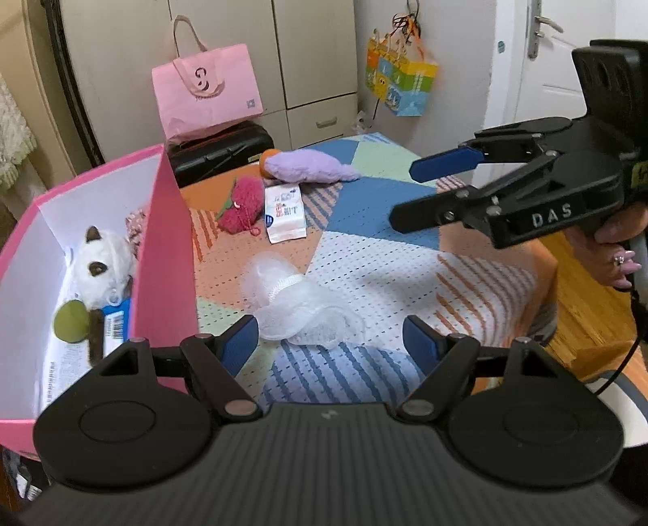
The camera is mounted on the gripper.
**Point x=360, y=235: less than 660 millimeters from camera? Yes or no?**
yes

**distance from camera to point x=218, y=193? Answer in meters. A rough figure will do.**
0.40 meters

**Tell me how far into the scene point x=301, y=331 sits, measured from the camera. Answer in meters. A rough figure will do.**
0.21 meters

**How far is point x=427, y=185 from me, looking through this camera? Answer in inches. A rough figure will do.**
15 inches

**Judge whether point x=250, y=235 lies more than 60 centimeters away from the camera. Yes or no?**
no

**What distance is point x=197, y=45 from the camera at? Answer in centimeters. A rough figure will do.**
74 centimeters

